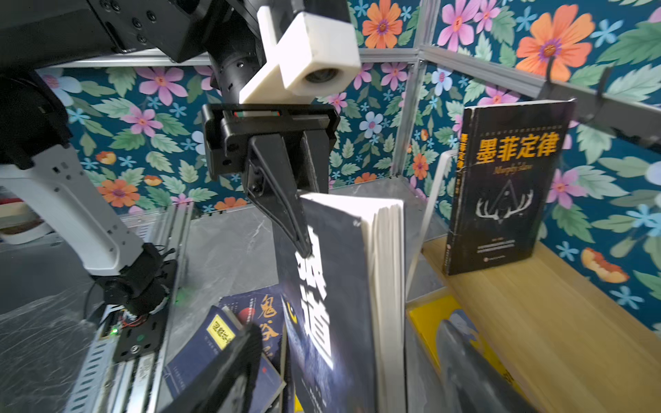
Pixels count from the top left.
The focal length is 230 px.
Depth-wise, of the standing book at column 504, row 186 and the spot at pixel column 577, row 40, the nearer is the standing book at column 504, row 186.
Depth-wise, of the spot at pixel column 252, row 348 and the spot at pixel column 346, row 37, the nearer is the spot at pixel column 252, row 348.
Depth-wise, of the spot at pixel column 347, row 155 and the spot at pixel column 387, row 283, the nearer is the spot at pixel column 387, row 283.
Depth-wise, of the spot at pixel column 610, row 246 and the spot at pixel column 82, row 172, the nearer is the spot at pixel column 82, row 172.
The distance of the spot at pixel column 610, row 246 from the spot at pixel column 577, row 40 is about 32.7 centimeters.
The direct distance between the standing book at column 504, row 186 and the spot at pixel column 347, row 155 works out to 60.1 centimeters.
